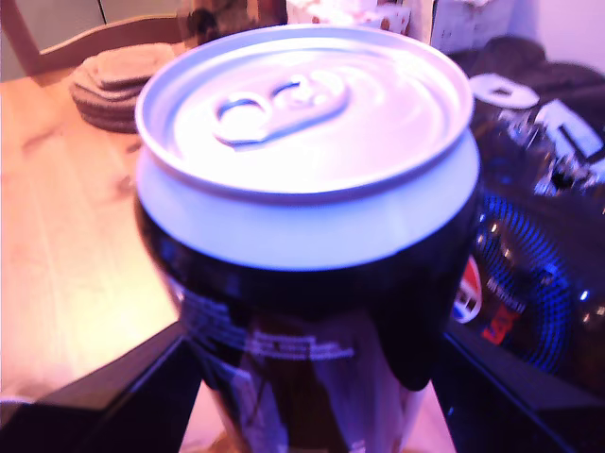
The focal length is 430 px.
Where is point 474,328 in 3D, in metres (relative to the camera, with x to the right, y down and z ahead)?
(0.098, 0.060, 0.256)

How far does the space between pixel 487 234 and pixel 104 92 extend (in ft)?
1.57

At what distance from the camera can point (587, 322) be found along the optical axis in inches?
7.87

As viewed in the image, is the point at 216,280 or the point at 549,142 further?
the point at 549,142

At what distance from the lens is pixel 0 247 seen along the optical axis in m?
0.39

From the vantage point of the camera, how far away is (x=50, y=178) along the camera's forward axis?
1.508ft

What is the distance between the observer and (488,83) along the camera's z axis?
0.35 meters

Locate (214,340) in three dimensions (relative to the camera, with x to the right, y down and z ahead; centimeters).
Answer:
(-1.6, 1.8, 7.1)

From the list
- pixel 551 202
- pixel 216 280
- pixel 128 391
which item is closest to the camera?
pixel 216 280

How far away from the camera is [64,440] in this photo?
6.5 cm

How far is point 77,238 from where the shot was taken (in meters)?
0.40

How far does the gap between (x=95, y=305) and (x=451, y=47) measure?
1.407ft

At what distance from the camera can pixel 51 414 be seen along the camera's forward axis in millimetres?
62

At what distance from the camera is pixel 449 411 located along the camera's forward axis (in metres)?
0.11

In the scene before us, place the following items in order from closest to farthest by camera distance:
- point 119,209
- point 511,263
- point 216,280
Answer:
point 216,280
point 511,263
point 119,209

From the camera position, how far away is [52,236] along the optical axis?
398mm

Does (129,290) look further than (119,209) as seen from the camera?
No

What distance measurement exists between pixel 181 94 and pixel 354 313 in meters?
0.05

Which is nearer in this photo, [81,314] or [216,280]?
[216,280]

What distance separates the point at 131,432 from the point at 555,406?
0.08 meters

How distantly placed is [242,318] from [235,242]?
13 mm

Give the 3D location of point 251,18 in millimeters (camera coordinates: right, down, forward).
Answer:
(-92, -341, 695)

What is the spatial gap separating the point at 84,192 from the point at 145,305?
0.17 meters
